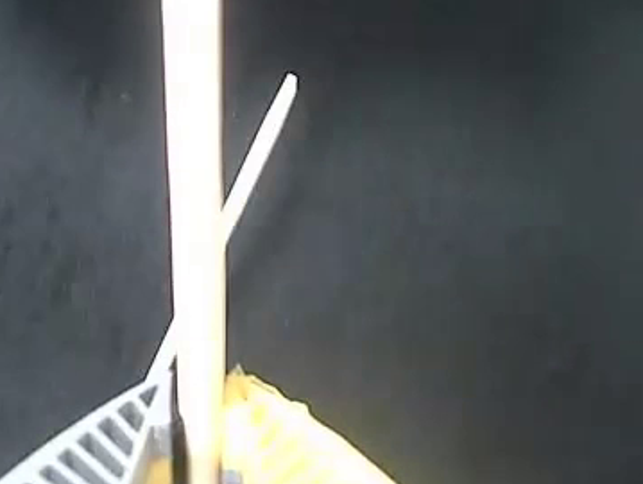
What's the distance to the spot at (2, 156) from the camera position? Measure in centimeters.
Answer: The range from the camera to the spot at (2, 156) is 33.0 cm.
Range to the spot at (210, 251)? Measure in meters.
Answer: The camera sees the spot at (210, 251) at a depth of 0.123 m.
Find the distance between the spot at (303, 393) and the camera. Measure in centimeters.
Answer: Looking through the camera, the spot at (303, 393) is about 33.1 cm away.
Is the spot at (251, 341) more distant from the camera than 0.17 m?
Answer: yep
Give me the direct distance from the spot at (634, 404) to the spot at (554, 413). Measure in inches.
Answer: The direct distance between the spot at (634, 404) and the spot at (554, 413) works out to 1.4 in.
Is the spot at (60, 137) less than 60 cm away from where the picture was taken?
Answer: yep
